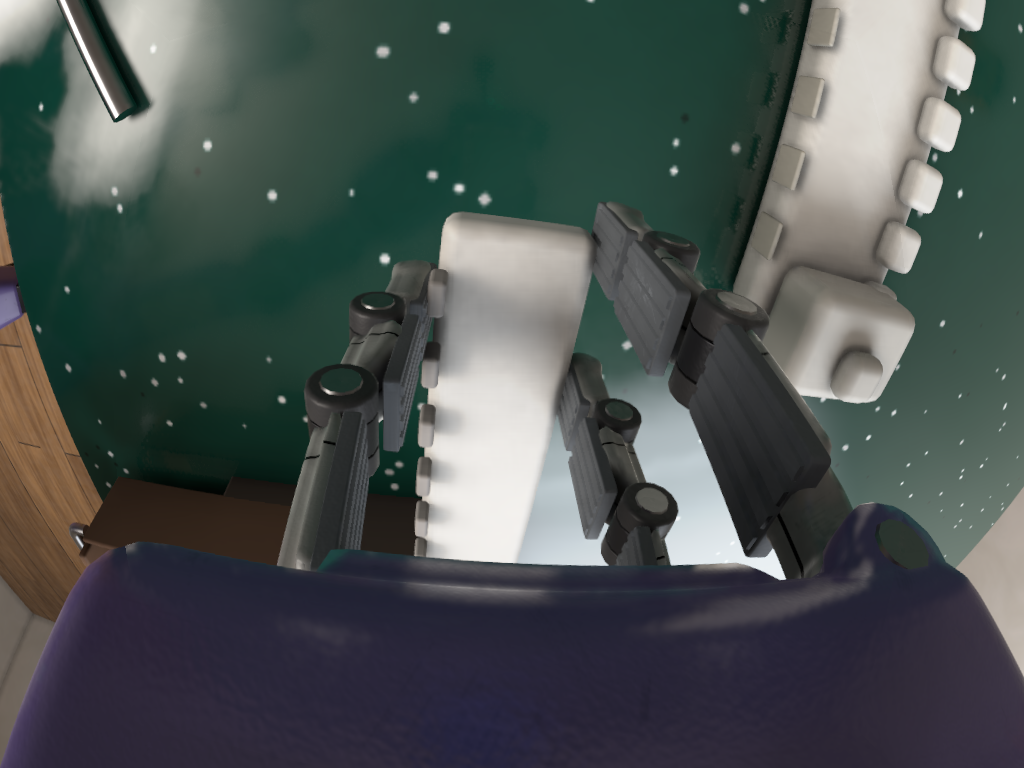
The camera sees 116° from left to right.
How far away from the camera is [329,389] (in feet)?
0.302

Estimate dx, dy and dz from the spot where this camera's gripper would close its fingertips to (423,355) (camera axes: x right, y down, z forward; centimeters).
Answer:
(-2.5, 0.7, 0.2)

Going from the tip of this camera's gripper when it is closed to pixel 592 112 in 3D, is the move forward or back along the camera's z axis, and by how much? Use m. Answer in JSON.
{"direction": "forward", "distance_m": 0.082}

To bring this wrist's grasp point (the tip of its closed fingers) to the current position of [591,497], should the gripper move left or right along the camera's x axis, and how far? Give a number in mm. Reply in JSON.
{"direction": "right", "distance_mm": 22}

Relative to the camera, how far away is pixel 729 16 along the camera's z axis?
197 mm

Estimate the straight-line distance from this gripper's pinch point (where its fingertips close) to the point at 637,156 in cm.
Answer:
15.7

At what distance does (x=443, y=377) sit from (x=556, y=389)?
0.037m

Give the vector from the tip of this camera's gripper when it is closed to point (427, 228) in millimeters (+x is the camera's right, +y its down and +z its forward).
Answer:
(-44, -67, 114)

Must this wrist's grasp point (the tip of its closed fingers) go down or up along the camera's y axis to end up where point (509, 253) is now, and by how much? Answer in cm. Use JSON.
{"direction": "up", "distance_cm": 2.0}

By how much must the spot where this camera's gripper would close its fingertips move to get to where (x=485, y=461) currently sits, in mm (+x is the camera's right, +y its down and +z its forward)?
(-8, 44, 35)

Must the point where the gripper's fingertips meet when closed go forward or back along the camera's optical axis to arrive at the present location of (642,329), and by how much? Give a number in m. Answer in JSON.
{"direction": "back", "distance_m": 0.041}

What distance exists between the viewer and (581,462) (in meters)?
0.141

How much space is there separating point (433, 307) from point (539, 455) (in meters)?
0.073

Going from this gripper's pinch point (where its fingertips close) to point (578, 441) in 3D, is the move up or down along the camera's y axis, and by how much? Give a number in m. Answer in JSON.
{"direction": "down", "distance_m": 0.033}

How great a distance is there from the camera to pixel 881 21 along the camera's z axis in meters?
0.164

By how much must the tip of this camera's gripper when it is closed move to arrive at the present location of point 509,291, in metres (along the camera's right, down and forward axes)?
(0.001, -0.011, -0.002)

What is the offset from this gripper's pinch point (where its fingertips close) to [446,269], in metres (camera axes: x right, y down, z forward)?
(-0.017, -0.016, -0.007)

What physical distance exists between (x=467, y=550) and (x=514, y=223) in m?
0.140

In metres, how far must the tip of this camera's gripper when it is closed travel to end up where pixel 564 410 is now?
0.037

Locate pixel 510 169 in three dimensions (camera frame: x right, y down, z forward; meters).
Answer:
(-0.001, -0.110, 0.245)
